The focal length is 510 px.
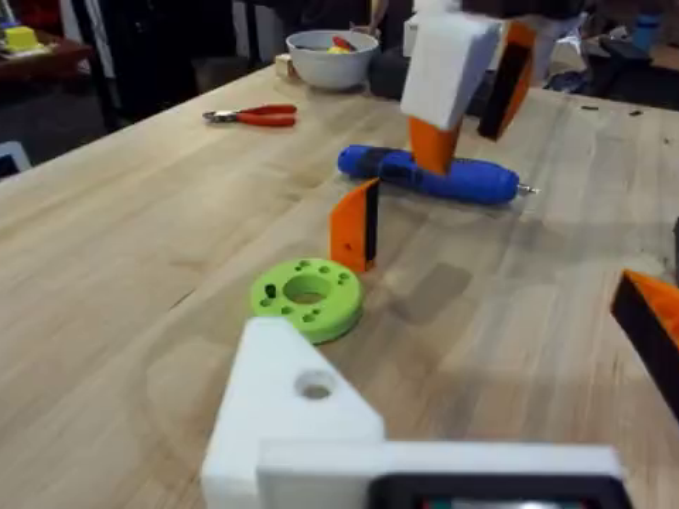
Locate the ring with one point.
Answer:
(307, 296)

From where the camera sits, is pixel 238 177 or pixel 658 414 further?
pixel 238 177

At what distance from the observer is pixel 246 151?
0.678m

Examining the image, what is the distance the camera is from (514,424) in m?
0.330

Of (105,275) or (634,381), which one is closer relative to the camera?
(634,381)

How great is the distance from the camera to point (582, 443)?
1.043ft

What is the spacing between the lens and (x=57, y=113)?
10.642 ft

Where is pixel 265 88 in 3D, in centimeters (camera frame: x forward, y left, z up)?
(88.5, 12.4, 28.0)

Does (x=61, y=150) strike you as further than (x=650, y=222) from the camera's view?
Yes

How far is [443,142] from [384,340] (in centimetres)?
15.8

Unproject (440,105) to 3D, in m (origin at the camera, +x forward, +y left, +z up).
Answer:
(0.291, -0.058, 0.085)

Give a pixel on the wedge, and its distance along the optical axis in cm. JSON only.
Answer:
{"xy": [354, 224], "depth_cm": 44.3}

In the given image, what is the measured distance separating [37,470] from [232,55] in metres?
2.872

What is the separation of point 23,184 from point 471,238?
49.5 cm

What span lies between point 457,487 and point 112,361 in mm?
328

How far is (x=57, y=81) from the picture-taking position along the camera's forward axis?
3.755m

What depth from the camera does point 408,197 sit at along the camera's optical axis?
57.7cm

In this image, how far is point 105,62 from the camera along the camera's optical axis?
9.383 ft

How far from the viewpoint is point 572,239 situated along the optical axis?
1.658 ft
